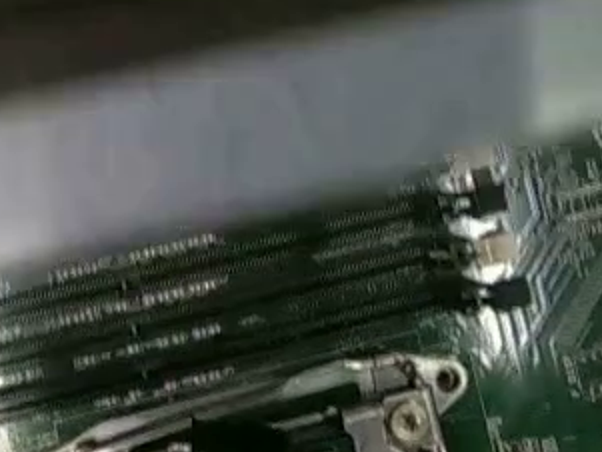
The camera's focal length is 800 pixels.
How far does the surface at x=439, y=333 lie from the point of view of this shot (metres)?
0.194
depth of the surface at x=371, y=201
(Unit: metres)
0.187
How far into the scene is the surface at x=221, y=407, counting from the camera (metres)?
0.184
